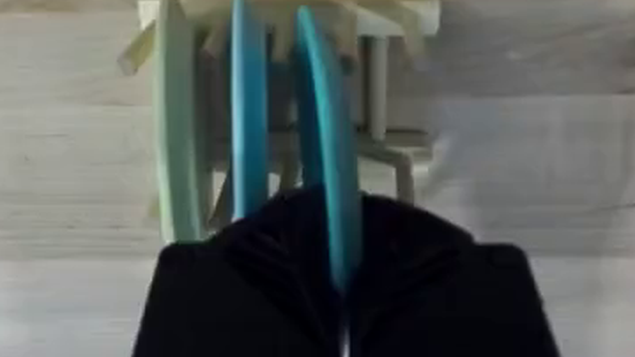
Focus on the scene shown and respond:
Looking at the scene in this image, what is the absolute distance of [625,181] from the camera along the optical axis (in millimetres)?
312

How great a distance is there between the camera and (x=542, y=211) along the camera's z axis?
323 mm

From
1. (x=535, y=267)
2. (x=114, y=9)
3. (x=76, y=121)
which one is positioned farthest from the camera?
(x=535, y=267)

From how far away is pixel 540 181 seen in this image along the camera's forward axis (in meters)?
0.315

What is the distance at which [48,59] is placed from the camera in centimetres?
30.3

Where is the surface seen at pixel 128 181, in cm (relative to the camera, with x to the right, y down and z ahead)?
(-9.6, 0.1, 33.1)

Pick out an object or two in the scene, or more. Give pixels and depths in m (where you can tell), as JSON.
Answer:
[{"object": "cream plate", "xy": [175, 115], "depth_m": 0.209}, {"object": "turquoise plate", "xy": [322, 115]}, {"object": "pale blue plate", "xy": [243, 98]}, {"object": "rack", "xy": [386, 16], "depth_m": 0.263}]

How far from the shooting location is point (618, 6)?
272 millimetres

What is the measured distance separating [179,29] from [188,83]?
0.020 metres

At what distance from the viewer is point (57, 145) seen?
32.4 centimetres

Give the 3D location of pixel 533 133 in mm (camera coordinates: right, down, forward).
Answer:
(102, -21, 303)

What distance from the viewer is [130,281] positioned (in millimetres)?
364

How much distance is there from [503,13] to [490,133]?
0.058 metres

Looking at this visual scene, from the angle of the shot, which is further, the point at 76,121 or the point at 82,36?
the point at 76,121

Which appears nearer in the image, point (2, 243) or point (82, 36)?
point (82, 36)

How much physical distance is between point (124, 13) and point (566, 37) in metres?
0.196

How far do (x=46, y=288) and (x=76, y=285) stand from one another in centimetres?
1.8

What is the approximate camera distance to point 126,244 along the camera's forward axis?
1.153 ft
